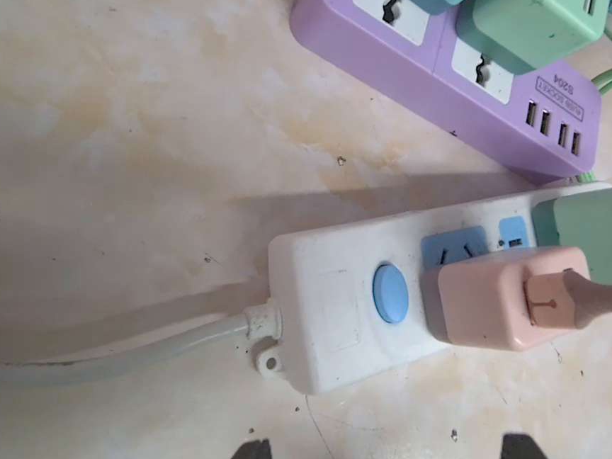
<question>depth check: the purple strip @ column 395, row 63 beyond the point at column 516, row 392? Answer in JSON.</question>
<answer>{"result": false}</answer>
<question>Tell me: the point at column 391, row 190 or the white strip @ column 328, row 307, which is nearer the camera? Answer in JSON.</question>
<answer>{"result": "white strip @ column 328, row 307"}</answer>
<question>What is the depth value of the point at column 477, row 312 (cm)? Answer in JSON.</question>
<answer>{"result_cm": 14.8}</answer>
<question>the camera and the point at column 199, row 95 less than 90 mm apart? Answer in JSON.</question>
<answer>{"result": false}</answer>
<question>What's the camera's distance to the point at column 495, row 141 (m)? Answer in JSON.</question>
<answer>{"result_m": 0.214}</answer>
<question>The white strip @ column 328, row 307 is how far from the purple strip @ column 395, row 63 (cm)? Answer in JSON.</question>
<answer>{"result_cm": 9.6}</answer>
